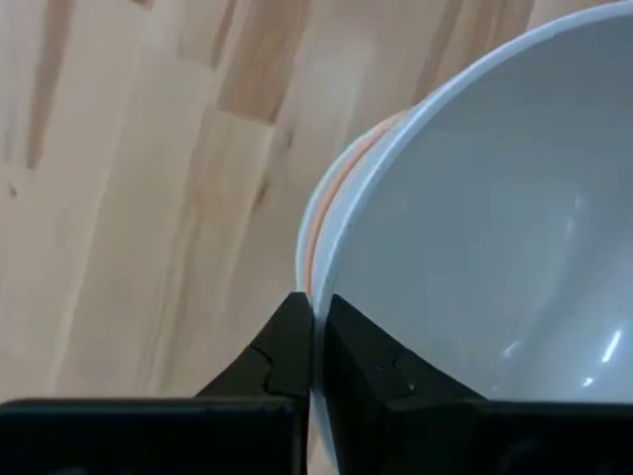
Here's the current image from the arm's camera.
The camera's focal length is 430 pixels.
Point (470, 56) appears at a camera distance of 276 millimetres.
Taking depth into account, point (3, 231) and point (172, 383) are 143 millimetres apart.
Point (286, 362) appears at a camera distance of 70 millimetres.
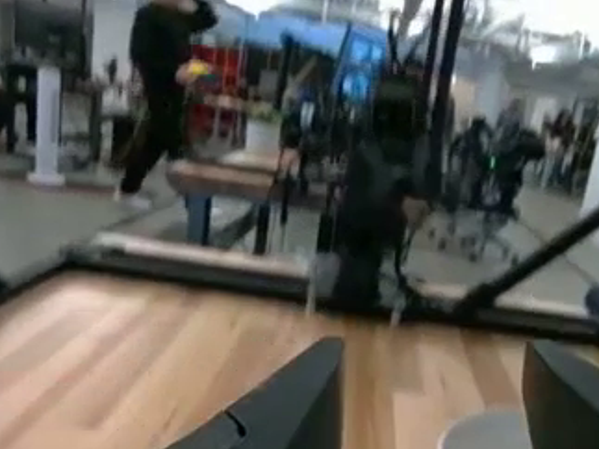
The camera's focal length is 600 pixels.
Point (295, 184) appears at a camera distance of 1811 millimetres.
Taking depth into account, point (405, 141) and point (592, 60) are 4651 millimetres apart.
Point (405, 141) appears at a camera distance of 593 millimetres.
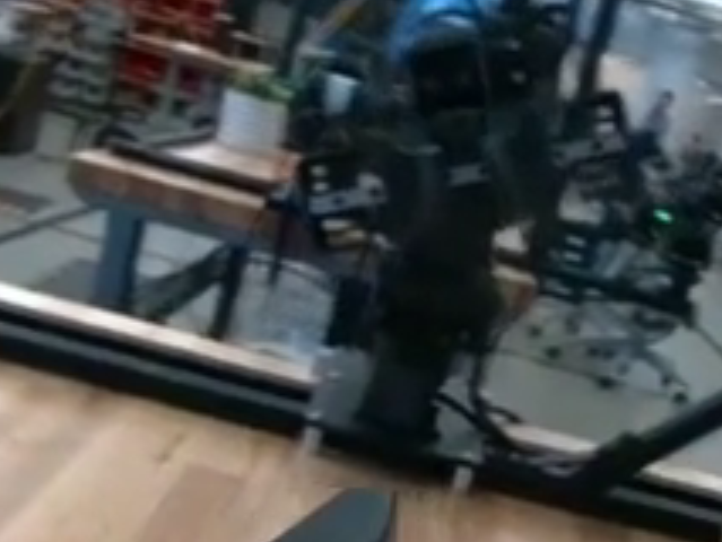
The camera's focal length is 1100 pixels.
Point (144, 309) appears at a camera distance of 1955 millimetres.
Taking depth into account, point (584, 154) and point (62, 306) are 484 millimetres apart.
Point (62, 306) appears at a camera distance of 922 millimetres.
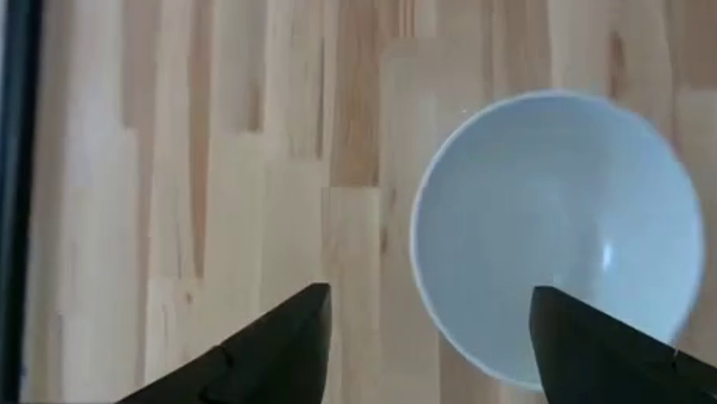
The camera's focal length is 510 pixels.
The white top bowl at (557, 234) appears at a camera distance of 309 millimetres.
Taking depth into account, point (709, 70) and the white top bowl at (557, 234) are 197 millimetres apart.
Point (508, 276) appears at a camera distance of 308 millimetres.
